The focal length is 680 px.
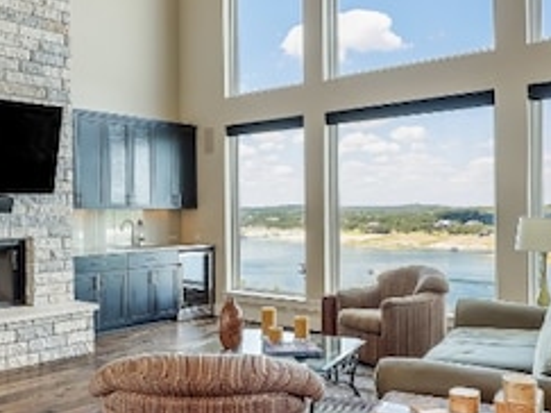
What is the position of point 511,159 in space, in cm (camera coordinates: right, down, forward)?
(203, -41, 614)

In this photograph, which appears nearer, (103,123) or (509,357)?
(509,357)

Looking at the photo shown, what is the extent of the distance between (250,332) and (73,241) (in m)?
2.84

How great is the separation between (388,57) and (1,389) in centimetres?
481

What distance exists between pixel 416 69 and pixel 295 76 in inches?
58.7

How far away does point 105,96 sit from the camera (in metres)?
7.59

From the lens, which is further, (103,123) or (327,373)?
(103,123)

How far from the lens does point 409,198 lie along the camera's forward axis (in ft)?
22.8

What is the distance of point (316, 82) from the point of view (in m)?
7.42

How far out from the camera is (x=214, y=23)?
829cm

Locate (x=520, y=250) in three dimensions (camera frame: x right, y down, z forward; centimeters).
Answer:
(195, 36, 567)

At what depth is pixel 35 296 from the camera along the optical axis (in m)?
5.89

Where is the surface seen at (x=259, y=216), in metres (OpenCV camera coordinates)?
(-0.22, 0.12, 8.09)

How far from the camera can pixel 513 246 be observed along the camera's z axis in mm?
6117

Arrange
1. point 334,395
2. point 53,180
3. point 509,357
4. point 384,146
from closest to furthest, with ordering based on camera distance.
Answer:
point 509,357, point 334,395, point 53,180, point 384,146

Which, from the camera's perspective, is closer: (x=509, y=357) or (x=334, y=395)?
(x=509, y=357)

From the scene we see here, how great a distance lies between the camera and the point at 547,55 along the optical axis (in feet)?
19.6

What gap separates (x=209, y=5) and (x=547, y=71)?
4120 mm

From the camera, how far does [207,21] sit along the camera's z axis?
27.4 feet

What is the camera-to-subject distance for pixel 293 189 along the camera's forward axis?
7770 mm

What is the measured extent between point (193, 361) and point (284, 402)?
0.38 m

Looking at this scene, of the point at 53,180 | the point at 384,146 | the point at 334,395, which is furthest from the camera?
the point at 384,146

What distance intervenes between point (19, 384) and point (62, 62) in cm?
301
